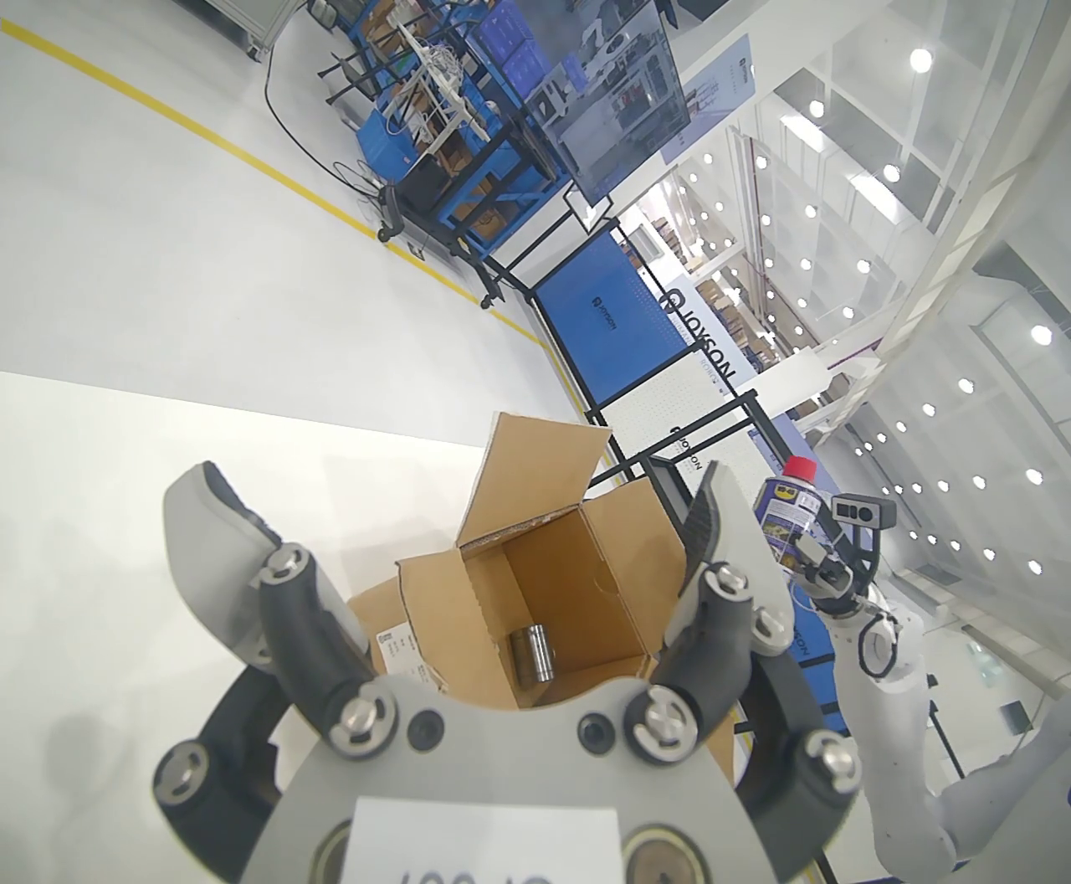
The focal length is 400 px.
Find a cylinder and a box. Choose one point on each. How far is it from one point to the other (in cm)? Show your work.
Cylinder: at (533, 658), depth ~ 53.7 cm
Box: at (596, 572), depth ~ 58.0 cm
Offset in the image plane ~ 14.1 cm
Depth offset = 58.0 - 53.7 = 4.3 cm
Straight-line distance = sqrt(offset in the image plane**2 + depth offset**2) = sqrt(14.1**2 + 4.3**2) = 14.7 cm
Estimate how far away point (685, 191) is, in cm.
531.8
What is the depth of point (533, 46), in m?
2.040
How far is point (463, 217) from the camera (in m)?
3.010
